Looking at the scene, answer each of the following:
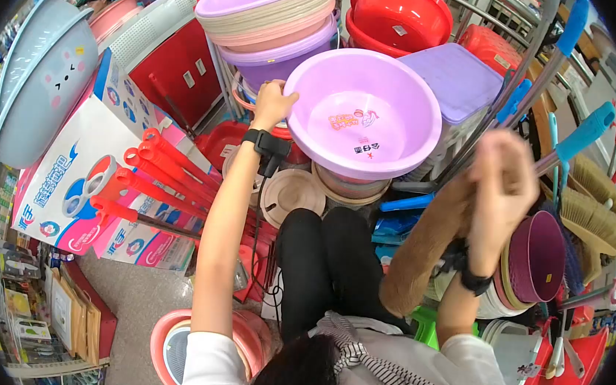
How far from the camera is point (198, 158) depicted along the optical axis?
63.4cm

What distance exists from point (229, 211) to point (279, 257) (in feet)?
0.99

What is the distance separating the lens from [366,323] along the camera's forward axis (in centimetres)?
44.5

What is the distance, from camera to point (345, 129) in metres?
0.52

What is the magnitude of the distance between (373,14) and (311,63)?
335 mm

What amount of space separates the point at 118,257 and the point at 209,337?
57.0 cm

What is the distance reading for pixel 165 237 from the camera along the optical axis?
67.2 cm

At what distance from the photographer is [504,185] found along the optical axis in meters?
0.14

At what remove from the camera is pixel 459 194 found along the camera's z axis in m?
0.19

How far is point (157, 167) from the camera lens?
32.4cm

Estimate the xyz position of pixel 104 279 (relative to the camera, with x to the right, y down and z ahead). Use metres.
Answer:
(-1.207, 0.519, 0.858)

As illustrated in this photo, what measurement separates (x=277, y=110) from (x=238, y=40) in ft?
0.79

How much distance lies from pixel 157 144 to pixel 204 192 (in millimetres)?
173

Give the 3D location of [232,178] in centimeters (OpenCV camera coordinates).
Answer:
(-10.6, -1.9, 30.8)

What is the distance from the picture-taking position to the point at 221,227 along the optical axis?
28.8 cm

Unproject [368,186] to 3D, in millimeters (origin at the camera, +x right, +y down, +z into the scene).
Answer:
(180, -18, 655)

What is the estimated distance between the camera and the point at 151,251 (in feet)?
2.07
